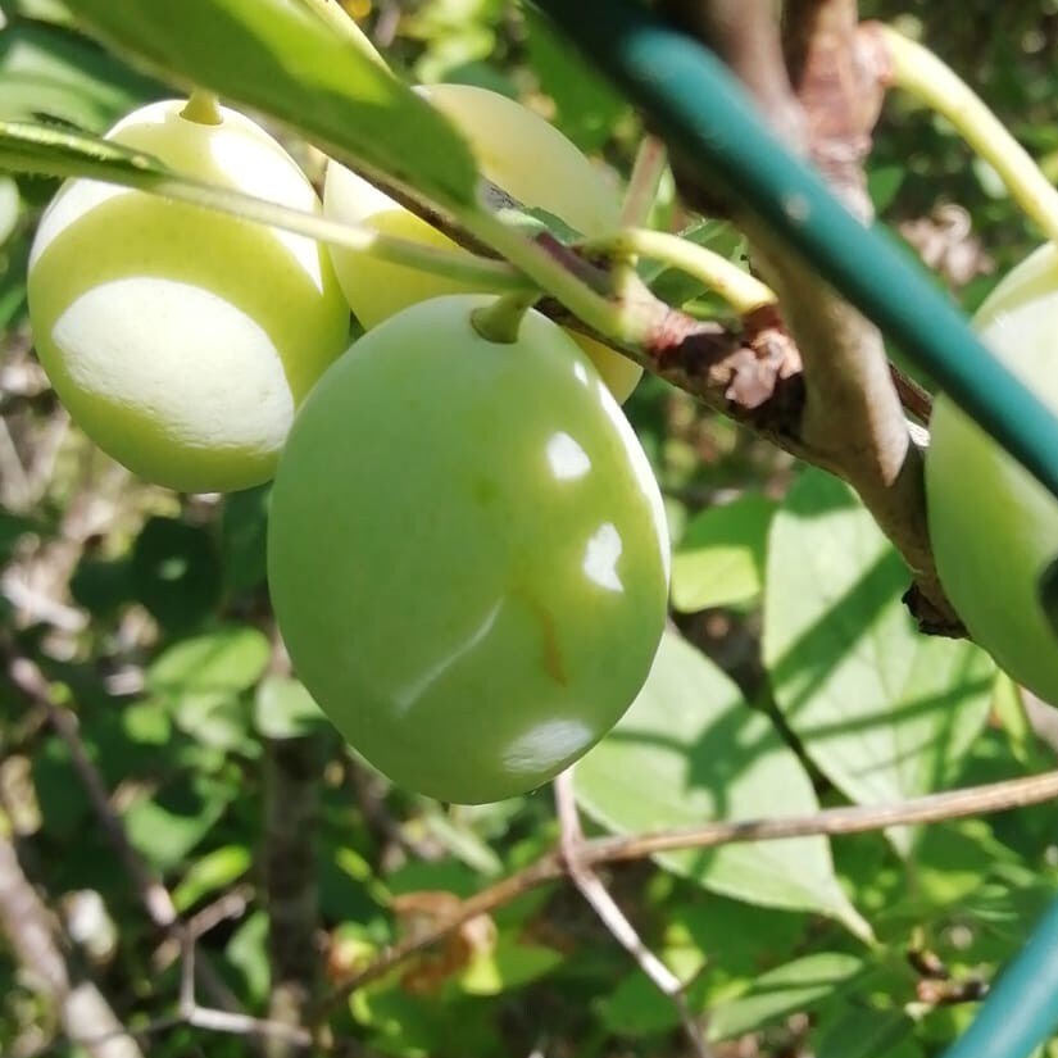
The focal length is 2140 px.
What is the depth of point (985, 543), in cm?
11.5
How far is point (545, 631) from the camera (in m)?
0.127
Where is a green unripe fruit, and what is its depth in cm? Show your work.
Location: (468, 555)
Endpoints: (443, 303), (489, 797)
Span in pixels = √((489 - 443)² + (797 - 303)²) = 496 px
Actual span ≈ 2.9 cm
Distance from the camera = focal length × actual span / span in pixels = 2140 × 2.9 / 496 = 12.5 cm
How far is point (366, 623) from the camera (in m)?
0.126
